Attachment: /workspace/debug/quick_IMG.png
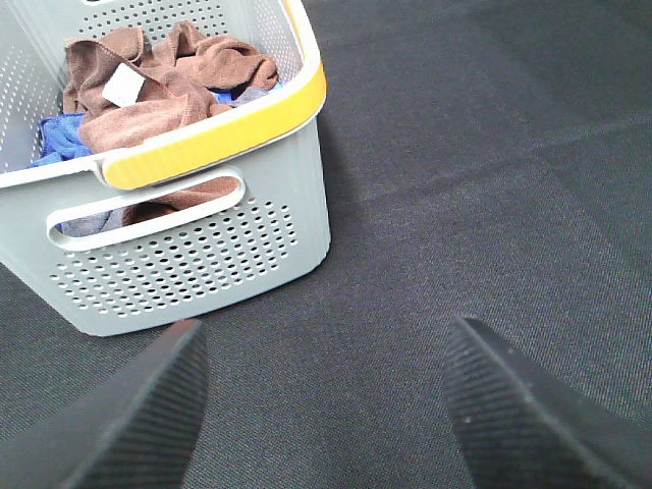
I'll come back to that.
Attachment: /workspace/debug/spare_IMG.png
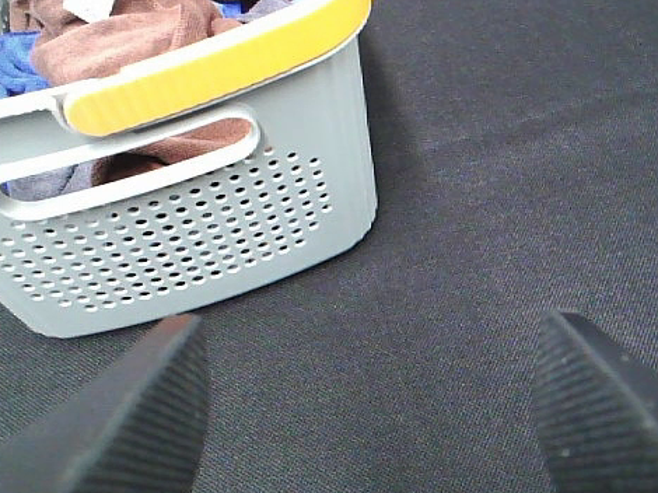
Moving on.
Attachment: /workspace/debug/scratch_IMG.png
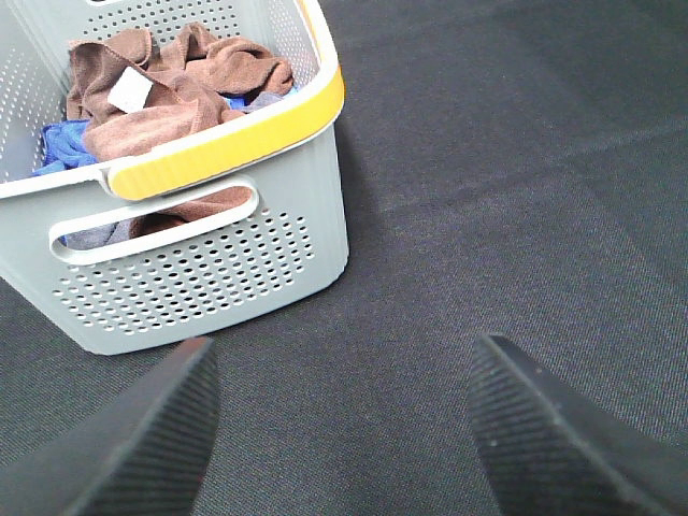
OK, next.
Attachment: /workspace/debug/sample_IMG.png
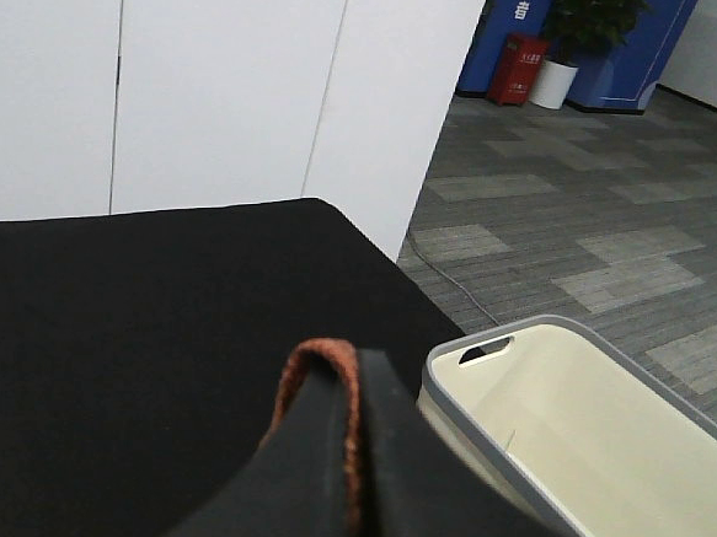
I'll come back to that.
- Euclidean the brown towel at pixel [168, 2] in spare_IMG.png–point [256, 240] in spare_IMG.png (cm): 20.0
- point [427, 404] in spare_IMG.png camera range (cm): 37.9
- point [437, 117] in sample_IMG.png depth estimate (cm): 143.6
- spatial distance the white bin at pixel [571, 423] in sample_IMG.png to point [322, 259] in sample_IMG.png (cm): 51.1
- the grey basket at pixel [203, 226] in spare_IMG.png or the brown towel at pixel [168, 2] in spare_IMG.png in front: grey basket
